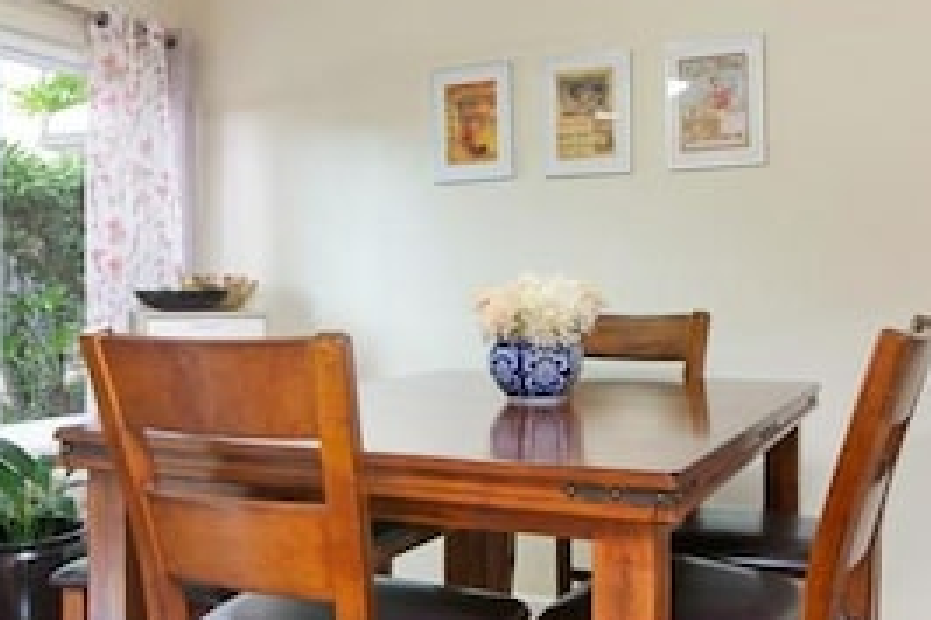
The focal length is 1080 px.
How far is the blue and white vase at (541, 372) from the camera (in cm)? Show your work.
Edges: (486, 367), (581, 372)
True size ≈ 18.7 cm
Apparent size = √((581 − 486)² + (372 − 367)²) = 95 px
Depth = focal length × true size ÷ apparent size = 1080 × 18.7 ÷ 95 = 212.6 cm
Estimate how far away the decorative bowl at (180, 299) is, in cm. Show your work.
Edges: (134, 296), (226, 296)
True size ≈ 32.4 cm
Apparent size = 226 − 134 = 92 px
Depth = focal length × true size ÷ apparent size = 1080 × 32.4 ÷ 92 = 380.3 cm
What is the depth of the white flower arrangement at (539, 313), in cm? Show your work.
Edges: (476, 308), (602, 308)
True size ≈ 24.6 cm
Apparent size = 602 − 476 = 126 px
Depth = focal length × true size ÷ apparent size = 1080 × 24.6 ÷ 126 = 210.9 cm
